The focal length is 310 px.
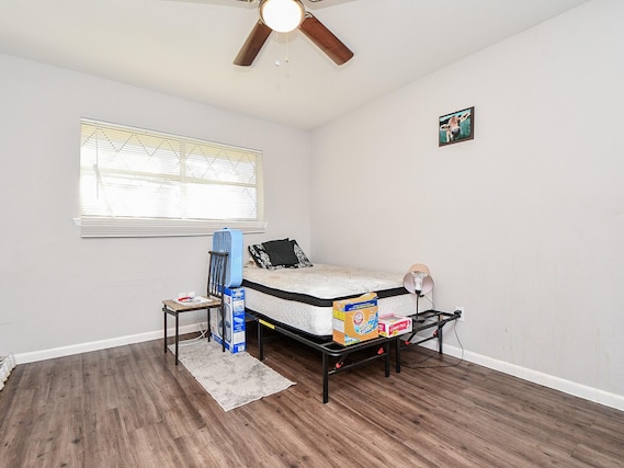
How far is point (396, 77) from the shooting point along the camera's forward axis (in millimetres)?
3053

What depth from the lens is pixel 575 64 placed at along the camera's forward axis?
213 centimetres

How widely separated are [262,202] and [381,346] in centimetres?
244

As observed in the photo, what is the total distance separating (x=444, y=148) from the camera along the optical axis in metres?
2.90

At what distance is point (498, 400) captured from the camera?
6.76ft

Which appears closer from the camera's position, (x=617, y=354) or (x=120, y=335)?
(x=617, y=354)

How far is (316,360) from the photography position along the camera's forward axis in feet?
9.09

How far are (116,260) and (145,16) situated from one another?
2.17m

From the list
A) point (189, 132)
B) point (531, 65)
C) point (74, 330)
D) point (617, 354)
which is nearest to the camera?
point (617, 354)

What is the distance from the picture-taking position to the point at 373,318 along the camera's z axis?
7.47 feet

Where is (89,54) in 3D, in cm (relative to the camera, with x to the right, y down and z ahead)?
(-190, -153, 265)

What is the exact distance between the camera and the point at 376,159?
11.7 feet

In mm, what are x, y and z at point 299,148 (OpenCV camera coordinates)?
(-176, -1261, 4571)

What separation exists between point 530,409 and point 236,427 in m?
1.82

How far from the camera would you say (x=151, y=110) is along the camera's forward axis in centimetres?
335

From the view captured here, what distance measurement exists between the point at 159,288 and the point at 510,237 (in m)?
3.40

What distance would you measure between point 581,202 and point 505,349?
1231 mm

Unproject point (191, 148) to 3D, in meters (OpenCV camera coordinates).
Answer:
(-1.43, -1.01, 3.67)

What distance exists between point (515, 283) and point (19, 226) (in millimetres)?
4168

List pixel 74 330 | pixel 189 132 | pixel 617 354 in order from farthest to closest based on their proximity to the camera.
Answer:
pixel 189 132
pixel 74 330
pixel 617 354

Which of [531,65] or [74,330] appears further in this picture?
[74,330]

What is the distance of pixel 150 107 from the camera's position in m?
3.35

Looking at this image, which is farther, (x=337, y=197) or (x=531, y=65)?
(x=337, y=197)
